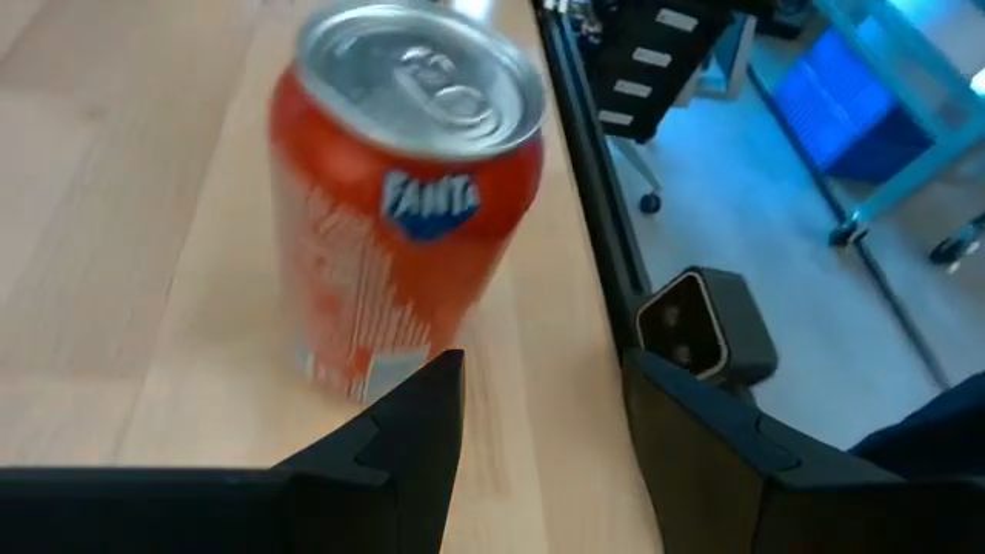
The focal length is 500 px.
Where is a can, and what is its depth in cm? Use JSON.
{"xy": [408, 100], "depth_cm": 10.0}
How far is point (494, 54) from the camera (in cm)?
11.7
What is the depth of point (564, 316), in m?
0.239
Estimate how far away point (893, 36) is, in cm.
191.4
